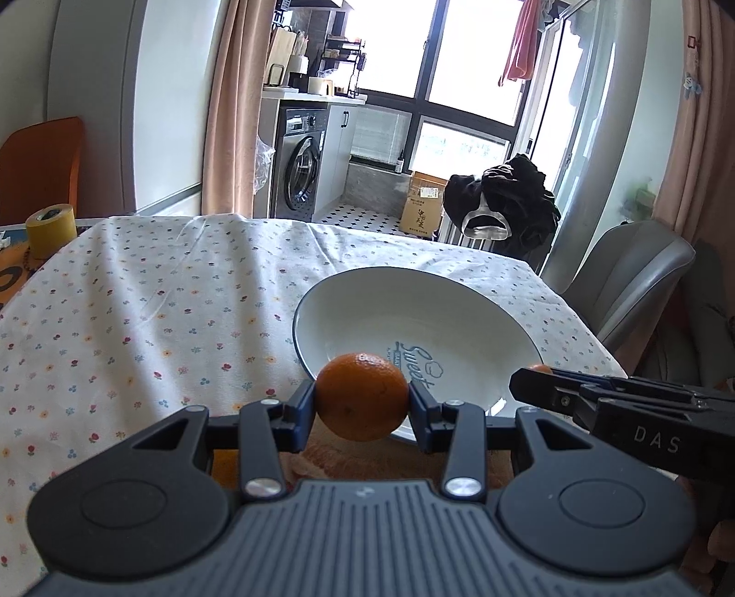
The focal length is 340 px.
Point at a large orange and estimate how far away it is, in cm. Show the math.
Pixel: (361, 392)
Edges: (361, 353), (361, 441)
Span in the image = 441 - 353 = 88 px
Physical span: about 3.6 cm
Depth = focal length * physical span / span in the image = 340 * 3.6 / 88 = 13.9 cm
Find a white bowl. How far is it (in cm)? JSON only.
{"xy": [448, 336], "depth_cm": 31.6}
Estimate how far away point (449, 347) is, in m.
0.31
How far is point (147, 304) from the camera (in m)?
0.28
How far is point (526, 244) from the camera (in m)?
1.10
